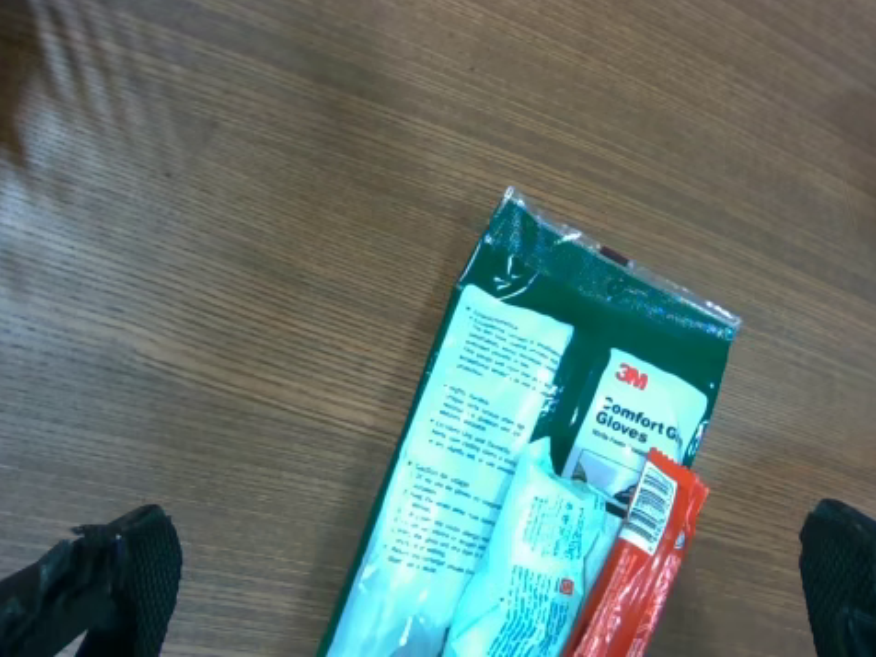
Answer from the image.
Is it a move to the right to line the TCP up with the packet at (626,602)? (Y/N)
Y.

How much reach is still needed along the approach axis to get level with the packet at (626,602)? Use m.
~0.080 meters.

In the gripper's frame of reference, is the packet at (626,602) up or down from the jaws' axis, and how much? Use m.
0.114 meters down.

